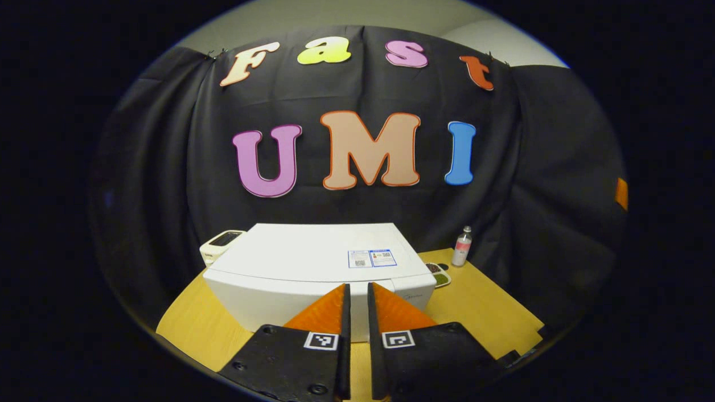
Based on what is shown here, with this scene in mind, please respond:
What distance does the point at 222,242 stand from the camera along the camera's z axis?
0.483 m

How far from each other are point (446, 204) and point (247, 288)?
738 mm

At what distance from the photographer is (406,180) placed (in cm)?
63.9

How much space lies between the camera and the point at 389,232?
0.429 metres

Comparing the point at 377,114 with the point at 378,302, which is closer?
the point at 378,302

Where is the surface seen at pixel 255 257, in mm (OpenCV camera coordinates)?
(-196, 122, 294)

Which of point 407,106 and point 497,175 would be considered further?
point 497,175

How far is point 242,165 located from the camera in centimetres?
59.9

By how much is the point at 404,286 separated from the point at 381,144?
50.8 cm

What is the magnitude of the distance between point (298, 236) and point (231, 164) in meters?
0.490

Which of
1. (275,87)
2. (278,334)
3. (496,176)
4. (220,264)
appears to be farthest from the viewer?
(496,176)

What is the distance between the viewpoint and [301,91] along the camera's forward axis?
551mm

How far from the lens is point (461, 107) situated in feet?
1.904

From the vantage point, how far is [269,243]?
0.353m

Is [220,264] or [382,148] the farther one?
[382,148]

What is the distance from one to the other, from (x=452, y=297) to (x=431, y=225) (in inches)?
13.83

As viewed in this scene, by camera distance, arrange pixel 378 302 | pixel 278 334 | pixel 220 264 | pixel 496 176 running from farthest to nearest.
pixel 496 176 > pixel 220 264 > pixel 378 302 > pixel 278 334

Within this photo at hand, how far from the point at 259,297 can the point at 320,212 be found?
451 millimetres

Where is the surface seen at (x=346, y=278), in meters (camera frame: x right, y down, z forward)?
(-0.017, 0.135, 0.255)

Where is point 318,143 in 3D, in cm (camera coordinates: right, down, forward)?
(-13.5, -22.6, 59.4)

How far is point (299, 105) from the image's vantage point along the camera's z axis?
56.2 cm

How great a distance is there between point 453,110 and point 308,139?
23.24 inches

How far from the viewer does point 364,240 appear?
1.282 ft
